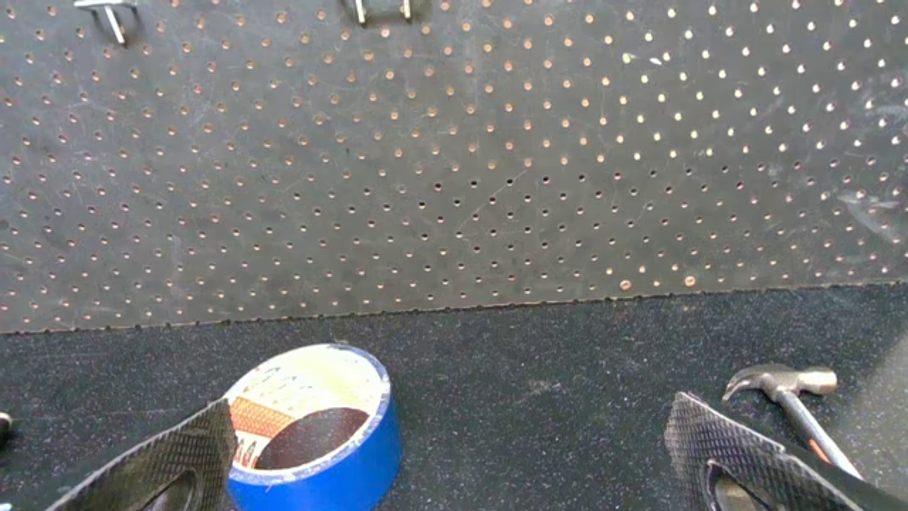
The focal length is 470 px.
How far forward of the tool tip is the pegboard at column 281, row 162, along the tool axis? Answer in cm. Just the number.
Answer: 24.5
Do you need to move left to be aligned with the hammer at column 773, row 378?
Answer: no
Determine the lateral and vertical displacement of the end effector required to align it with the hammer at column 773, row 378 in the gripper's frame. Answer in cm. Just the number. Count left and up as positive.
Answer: (-18.5, -11.4)
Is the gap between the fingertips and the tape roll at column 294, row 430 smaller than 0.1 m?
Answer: no
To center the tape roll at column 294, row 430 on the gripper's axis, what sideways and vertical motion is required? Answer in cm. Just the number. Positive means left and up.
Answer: (9.6, -14.6)
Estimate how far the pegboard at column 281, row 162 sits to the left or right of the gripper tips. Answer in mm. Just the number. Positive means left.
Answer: 125
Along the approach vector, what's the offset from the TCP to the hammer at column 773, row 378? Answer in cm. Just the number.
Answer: 13.5
